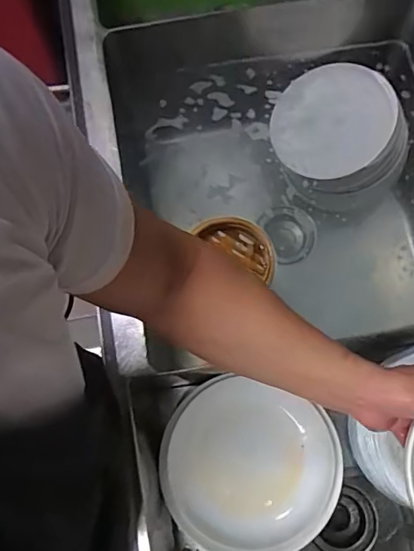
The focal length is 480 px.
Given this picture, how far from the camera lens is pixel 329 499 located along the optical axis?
0.63 metres

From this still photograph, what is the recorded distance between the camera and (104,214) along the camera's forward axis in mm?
313

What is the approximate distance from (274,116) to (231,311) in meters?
0.53

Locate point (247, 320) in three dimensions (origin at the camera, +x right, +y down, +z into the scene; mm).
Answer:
(38, 42, 430)

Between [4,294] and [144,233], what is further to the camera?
[144,233]

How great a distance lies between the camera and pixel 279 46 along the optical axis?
32.64 inches

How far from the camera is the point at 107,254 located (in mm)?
317

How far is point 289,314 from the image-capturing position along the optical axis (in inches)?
18.21

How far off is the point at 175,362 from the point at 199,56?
20.84 inches

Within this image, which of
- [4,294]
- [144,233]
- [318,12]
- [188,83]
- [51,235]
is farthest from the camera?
[188,83]

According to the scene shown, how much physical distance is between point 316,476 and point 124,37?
73.6 cm

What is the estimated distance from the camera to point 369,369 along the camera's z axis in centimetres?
46.6

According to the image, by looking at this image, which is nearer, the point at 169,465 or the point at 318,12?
the point at 169,465

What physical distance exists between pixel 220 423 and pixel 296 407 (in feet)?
0.36

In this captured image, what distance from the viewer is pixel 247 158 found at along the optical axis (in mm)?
802

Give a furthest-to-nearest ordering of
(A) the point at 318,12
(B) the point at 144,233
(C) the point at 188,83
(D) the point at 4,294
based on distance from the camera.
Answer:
(C) the point at 188,83, (A) the point at 318,12, (B) the point at 144,233, (D) the point at 4,294

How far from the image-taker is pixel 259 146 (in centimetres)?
80.2

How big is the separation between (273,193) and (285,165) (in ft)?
0.18

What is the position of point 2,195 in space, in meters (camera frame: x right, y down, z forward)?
(-0.091, -0.035, 0.224)

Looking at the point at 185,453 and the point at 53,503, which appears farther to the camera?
the point at 185,453

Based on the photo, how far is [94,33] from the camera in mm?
732

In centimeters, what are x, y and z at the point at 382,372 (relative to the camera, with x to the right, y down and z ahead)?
(17.8, 10.0, 46.7)

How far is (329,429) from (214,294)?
360mm
